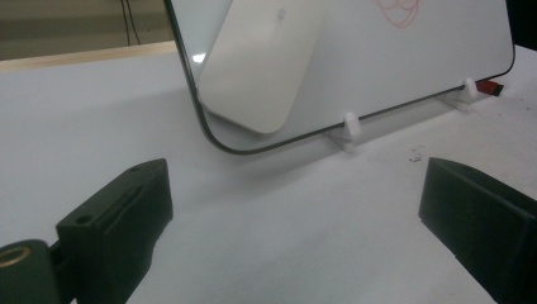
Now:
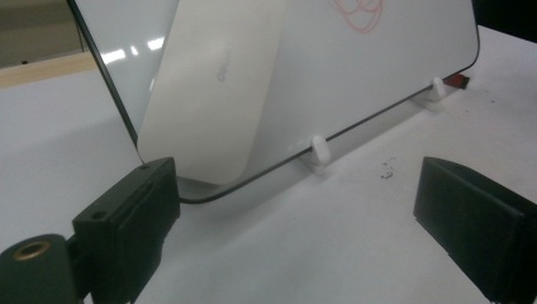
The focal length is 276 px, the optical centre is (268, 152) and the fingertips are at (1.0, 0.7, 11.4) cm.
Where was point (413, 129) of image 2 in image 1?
[443, 125]
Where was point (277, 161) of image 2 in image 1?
[312, 130]
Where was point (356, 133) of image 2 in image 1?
[387, 121]
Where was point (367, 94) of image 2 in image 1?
[399, 83]
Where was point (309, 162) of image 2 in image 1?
[340, 140]
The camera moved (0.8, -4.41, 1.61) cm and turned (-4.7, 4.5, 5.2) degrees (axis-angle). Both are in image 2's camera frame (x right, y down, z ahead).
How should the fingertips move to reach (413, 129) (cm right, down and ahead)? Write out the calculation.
In image 1: (443, 125)
Lens distortion: small
Corrected for the turn = (443, 125) rotated by (4.7, -4.5, -5.2) degrees = (412, 89)
Shift in y = 89 - 129 = -40 px
Pixels from centre = 89 - 152 = -63 px
Depth = (focal length * move down - pixels from centre * move ahead) / shift = (276 * (-4.41) - (-63) * 1.61) / (-40) = (-1217.16 - (-101.43)) / (-40) = -1115.73 / (-40) = 27.9 cm
Right of the camera = (x - centre x) * depth / focal length = (413 - 268) * 27.9 / 276 = 14.7 cm
Down from the camera = (y - centre y) * depth / focal length = (129 - 152) * 27.9 / 276 = -2.3 cm
Offset = (right, down, depth) - fingertips = (14.7, -2.3, 27.9) - (1.0, 0.7, 11.4) = (13.7, -3.0, 16.5) cm
If I closed now, would that point be between the fingertips? no
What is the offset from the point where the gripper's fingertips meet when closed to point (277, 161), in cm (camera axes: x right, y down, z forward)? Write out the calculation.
In image 1: (312, 130)
Lens distortion: small
Corrected for the turn = (312, 130) rotated by (4.7, -4.5, -5.2) degrees = (287, 104)
Shift in y = 104 - 161 = -57 px
Pixels from centre = 104 - 152 = -48 px
Depth = (focal length * move down - pixels from centre * move ahead) / shift = (276 * (-4.41) - (-48) * 1.61) / (-57) = (-1217.16 - (-77.28)) / (-57) = -1139.88 / (-57) = 20.0 cm
Right of the camera = (x - centre x) * depth / focal length = (277 - 268) * 20.0 / 276 = 0.7 cm
Down from the camera = (y - centre y) * depth / focal length = (161 - 152) * 20.0 / 276 = 0.7 cm
Offset = (right, down, depth) - fingertips = (0.7, 0.7, 20.0) - (1.0, 0.7, 11.4) = (-0.3, 0.0, 8.6) cm
If I closed now, would that point be between the fingertips? no
